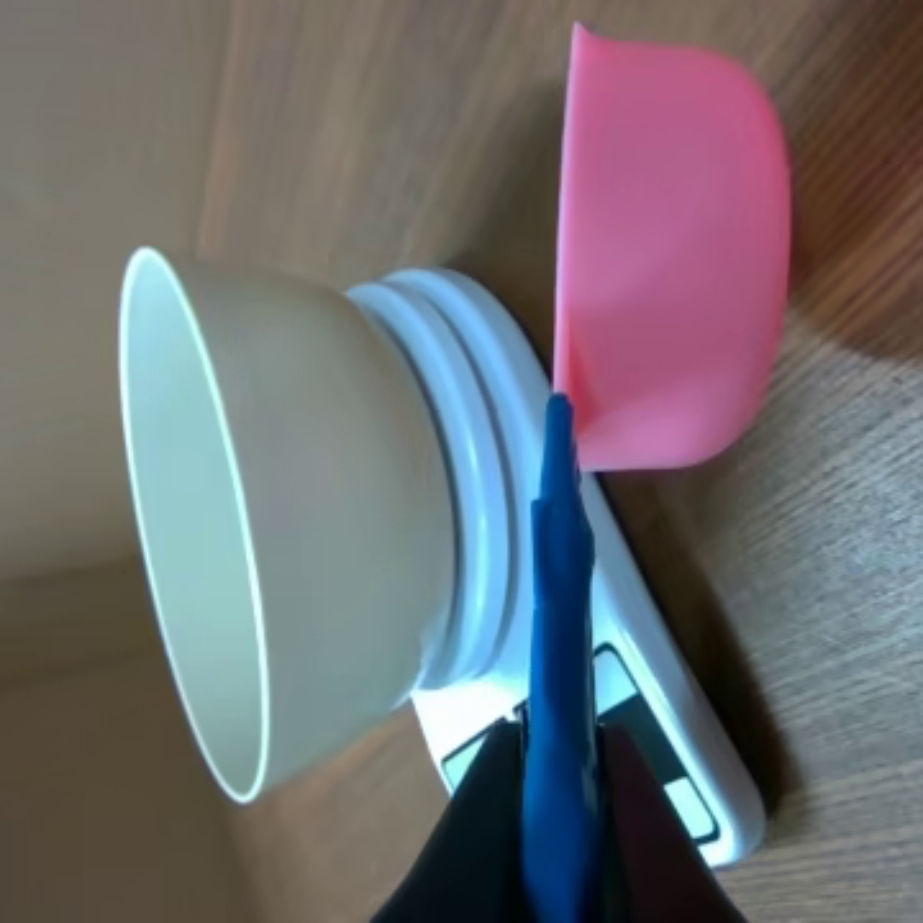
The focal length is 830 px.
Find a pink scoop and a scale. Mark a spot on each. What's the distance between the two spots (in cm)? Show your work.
Pink scoop: at (673, 208), depth ≈ 12.0 cm
Scale: at (452, 329), depth ≈ 25.3 cm
Difference across the image ≈ 5.0 cm
Depth difference = 25.3 − 12.0 = 13.3 cm
Total distance = √(difference across the image² + depth difference²) = √(5.0² + 13.3²) = 14.2 cm
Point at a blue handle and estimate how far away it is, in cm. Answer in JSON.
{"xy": [560, 755], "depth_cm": 7.1}
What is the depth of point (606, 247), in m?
0.118
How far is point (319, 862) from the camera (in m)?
0.586
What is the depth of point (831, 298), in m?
0.174
